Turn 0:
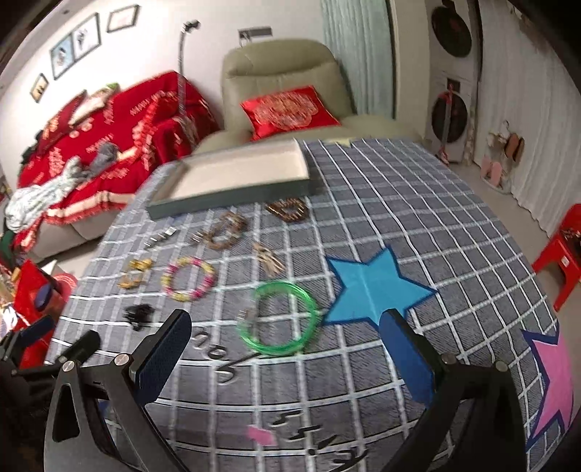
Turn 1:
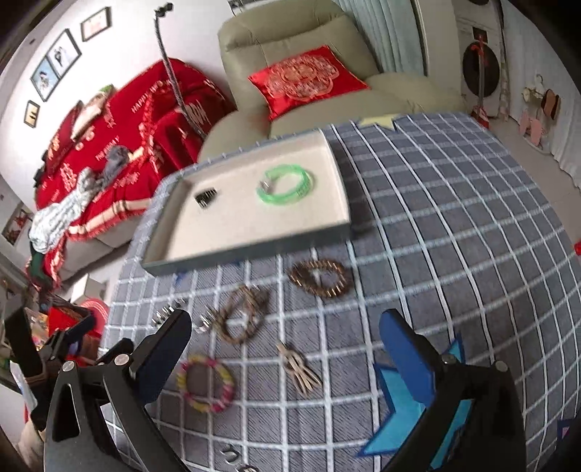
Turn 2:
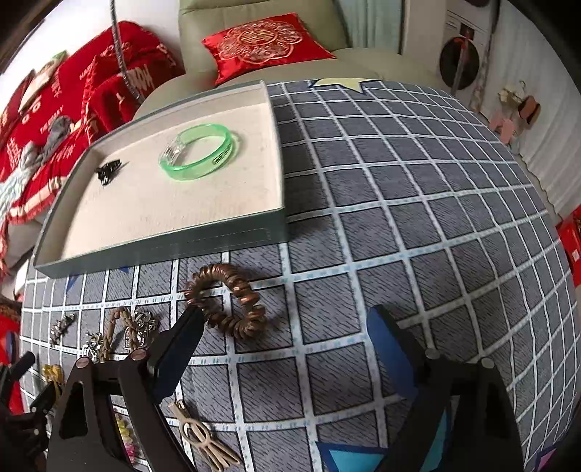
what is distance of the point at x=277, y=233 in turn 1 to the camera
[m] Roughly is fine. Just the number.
0.27

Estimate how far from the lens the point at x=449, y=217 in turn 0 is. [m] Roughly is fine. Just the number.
0.28

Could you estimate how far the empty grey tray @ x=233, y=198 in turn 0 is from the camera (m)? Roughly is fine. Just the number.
0.34

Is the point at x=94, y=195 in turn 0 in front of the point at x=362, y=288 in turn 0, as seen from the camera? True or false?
False.

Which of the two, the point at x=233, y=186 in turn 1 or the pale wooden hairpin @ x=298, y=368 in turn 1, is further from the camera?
point at x=233, y=186 in turn 1

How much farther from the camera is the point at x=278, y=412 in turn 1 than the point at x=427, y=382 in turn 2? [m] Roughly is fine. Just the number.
0.11

